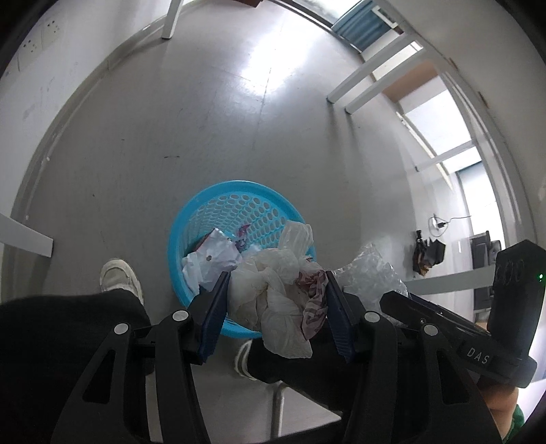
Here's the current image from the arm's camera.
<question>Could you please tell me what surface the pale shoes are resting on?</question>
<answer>The pale shoes are on the grey floor.</answer>
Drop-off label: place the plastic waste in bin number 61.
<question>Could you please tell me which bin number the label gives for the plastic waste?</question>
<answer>Bin number 61</answer>
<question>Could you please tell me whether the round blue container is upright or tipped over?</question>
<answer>Upright</answer>
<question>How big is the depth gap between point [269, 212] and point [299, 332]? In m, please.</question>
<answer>0.324m.</answer>
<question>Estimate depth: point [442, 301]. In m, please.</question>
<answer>1.363m.</answer>
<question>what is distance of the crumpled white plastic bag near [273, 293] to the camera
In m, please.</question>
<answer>0.104m.</answer>
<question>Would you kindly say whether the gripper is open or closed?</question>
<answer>The gripper is closed around a piece of crumpled plastic.</answer>
